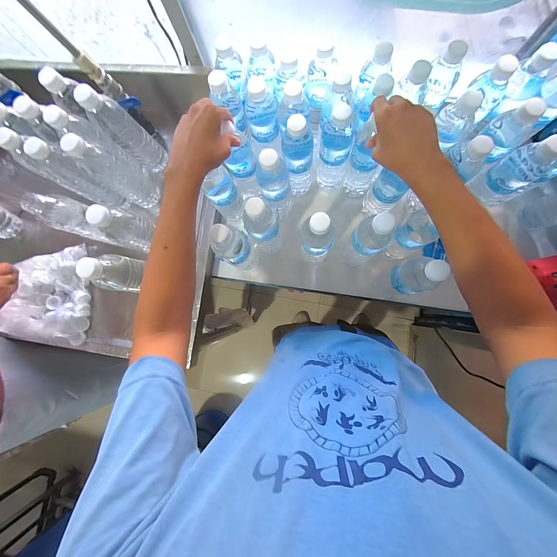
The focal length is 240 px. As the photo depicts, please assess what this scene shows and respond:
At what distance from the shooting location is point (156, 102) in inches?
24.38

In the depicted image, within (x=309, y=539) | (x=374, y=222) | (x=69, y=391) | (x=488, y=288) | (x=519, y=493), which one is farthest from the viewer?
(x=69, y=391)

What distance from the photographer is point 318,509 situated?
0.572 ft

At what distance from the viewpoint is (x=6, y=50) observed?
2.004 ft

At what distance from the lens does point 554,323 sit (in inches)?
9.98

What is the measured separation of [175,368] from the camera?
0.926 feet

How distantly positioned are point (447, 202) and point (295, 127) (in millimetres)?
258

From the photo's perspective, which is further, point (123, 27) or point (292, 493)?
point (123, 27)

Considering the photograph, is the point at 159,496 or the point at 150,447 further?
the point at 150,447

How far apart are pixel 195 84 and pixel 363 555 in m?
0.74

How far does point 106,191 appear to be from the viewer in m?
0.51

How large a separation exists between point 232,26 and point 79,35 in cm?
37.6

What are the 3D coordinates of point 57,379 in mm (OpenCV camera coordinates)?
(-579, 265, 634)

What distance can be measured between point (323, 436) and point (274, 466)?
0.06 metres

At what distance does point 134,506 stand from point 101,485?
1.44 inches

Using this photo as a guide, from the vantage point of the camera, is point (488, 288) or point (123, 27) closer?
point (488, 288)

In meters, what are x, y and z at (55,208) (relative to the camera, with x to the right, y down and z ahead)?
(-0.395, -0.124, 0.429)

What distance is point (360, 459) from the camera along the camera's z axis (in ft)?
0.69

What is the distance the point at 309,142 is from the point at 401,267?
0.907 ft

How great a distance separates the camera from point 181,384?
0.915 feet

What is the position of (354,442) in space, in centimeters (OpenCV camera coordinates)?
(7.3, 15.7, 23.0)

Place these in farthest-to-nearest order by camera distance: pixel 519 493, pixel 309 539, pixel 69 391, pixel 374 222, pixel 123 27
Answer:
pixel 69 391 → pixel 123 27 → pixel 374 222 → pixel 519 493 → pixel 309 539

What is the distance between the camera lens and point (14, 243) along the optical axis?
608 mm
